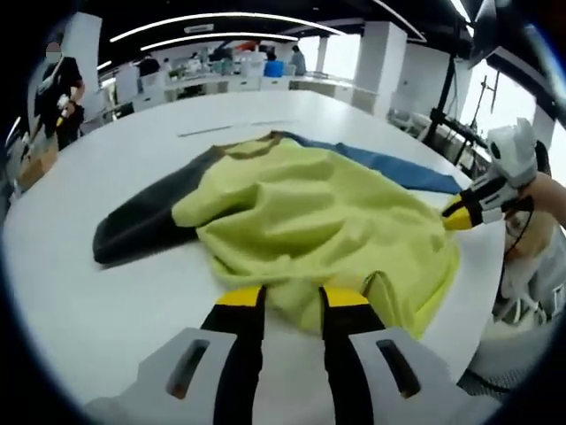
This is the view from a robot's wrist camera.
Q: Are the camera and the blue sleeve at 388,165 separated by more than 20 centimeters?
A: Yes.
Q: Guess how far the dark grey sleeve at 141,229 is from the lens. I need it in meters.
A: About 0.141 meters.
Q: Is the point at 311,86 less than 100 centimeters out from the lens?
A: No.
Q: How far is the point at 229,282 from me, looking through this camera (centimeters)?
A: About 13.2 centimeters.
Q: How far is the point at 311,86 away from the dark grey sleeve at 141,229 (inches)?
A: About 134.4 inches.
